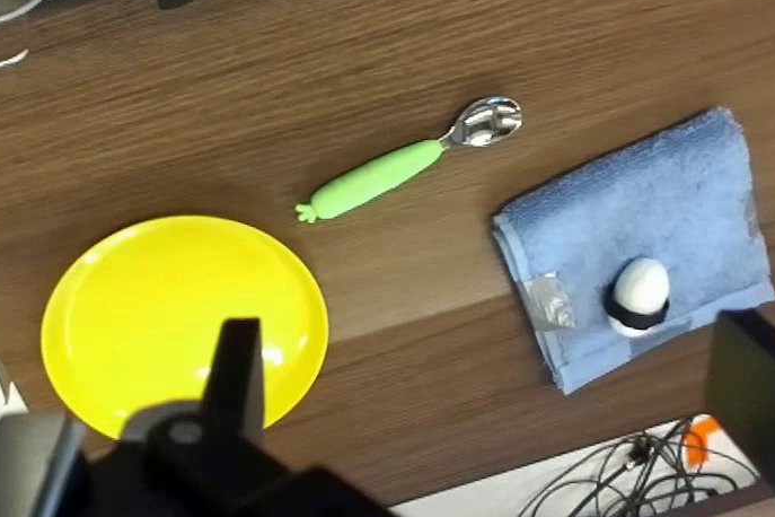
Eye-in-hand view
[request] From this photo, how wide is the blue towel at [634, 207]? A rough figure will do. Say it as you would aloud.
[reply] One hundred seventy-three millimetres
